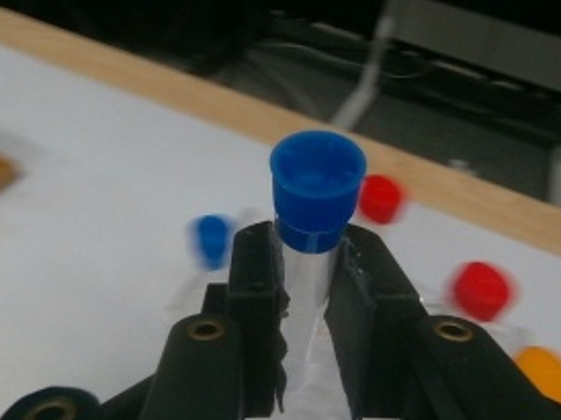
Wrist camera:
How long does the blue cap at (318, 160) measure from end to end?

2.1 cm

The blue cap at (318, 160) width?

1.3 cm

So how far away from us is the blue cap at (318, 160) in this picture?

6.9 cm

